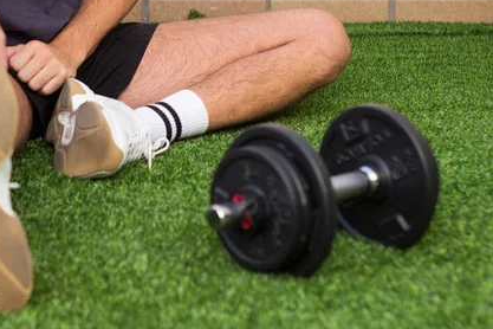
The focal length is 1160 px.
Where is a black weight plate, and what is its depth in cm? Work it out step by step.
Pixel: (310, 185)
Opposite edges: (277, 124), (326, 256)
Size in pixels = sqrt((326 - 277)^2 + (256 - 124)^2) = 141 px
Real size: about 17.6 cm
Depth = focal length * real size / size in pixels = 1160 * 17.6 / 141 = 144.8 cm
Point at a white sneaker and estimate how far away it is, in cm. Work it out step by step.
Pixel: (102, 137)
Opposite edges: (57, 142), (168, 140)
Size in pixels = sqrt((168 - 57)^2 + (142 - 140)^2) = 111 px
Real size: about 18.1 cm
Depth = focal length * real size / size in pixels = 1160 * 18.1 / 111 = 189.2 cm
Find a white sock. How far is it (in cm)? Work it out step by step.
Pixel: (176, 116)
Opposite edges: (144, 121), (207, 111)
Size in pixels = sqrt((207 - 144)^2 + (121 - 111)^2) = 64 px
Real size: about 11.4 cm
Depth = focal length * real size / size in pixels = 1160 * 11.4 / 64 = 206.6 cm
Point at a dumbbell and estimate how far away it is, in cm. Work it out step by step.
Pixel: (322, 191)
Opposite edges: (206, 217), (435, 162)
Size in pixels = sqrt((435 - 206)^2 + (217 - 162)^2) = 236 px
Real size: about 31.0 cm
Depth = focal length * real size / size in pixels = 1160 * 31.0 / 236 = 152.4 cm
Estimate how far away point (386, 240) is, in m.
1.58
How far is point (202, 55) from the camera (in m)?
2.26
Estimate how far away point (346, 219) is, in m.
1.62
